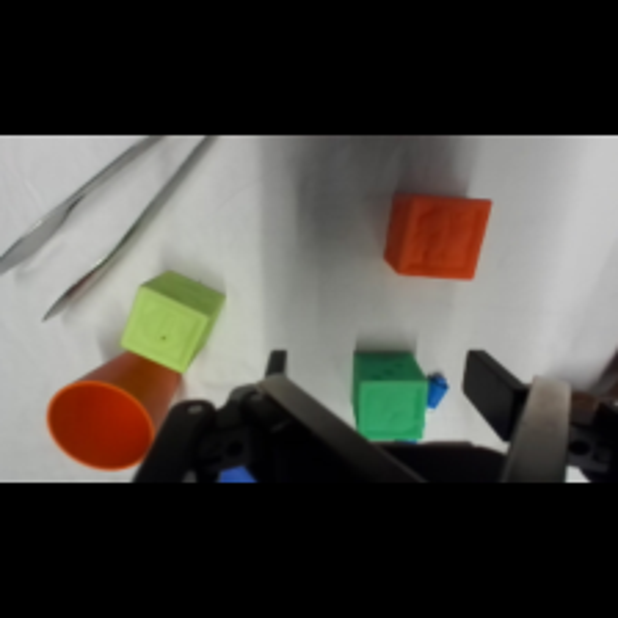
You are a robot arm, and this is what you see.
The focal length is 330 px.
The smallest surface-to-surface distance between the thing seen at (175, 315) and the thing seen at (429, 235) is 135 millimetres.
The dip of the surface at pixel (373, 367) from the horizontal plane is 87°.
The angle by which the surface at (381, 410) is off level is 1°.
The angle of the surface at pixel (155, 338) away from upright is 85°.
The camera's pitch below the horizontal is 73°.
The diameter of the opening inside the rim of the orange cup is 72 millimetres.
